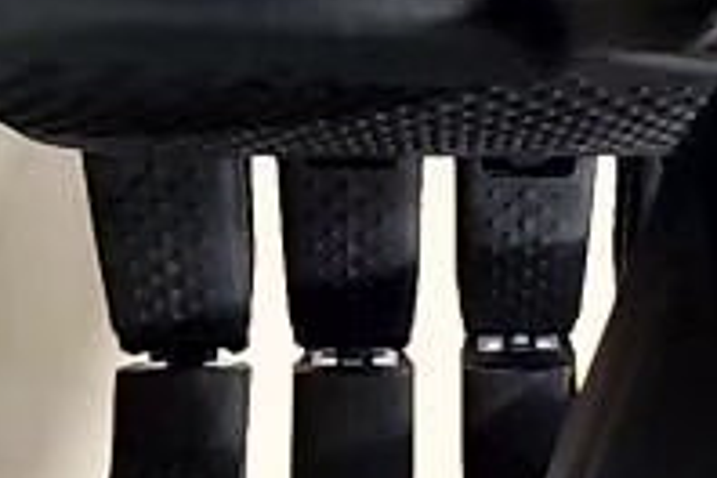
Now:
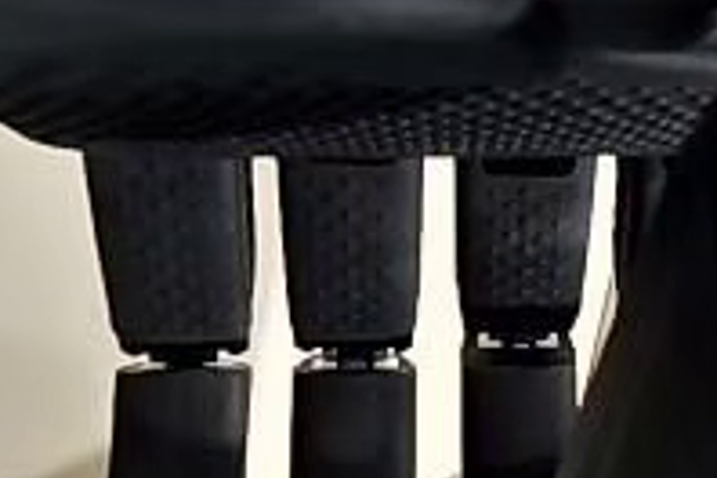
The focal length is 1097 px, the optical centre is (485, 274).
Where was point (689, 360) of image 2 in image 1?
on the gripper
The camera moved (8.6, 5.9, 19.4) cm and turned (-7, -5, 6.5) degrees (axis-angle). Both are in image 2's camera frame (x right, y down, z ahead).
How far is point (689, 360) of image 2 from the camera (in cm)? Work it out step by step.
In image 1: it moves with the camera, so can't triangulate
Depth ≈ 6.4 cm
